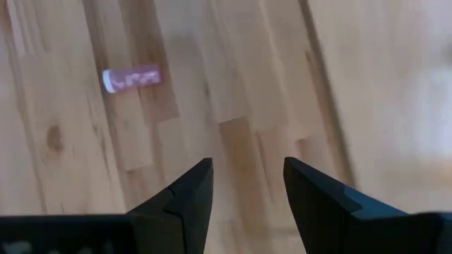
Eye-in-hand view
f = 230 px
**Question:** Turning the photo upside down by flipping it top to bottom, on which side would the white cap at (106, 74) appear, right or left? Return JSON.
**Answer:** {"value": "left"}

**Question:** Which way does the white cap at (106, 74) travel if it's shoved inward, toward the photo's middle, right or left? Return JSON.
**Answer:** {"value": "right"}

